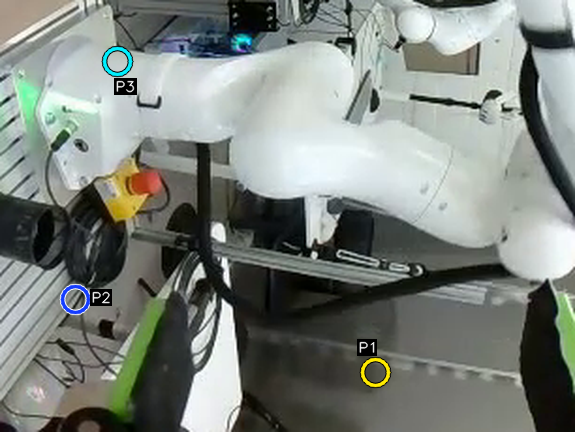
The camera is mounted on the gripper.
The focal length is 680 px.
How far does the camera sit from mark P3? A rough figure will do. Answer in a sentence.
Its depth is about 0.9 m.
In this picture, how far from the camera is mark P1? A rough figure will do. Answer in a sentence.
I'd estimate 3.3 m.
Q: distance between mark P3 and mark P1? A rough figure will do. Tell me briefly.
Just about 2.7 m.
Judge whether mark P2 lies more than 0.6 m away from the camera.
yes
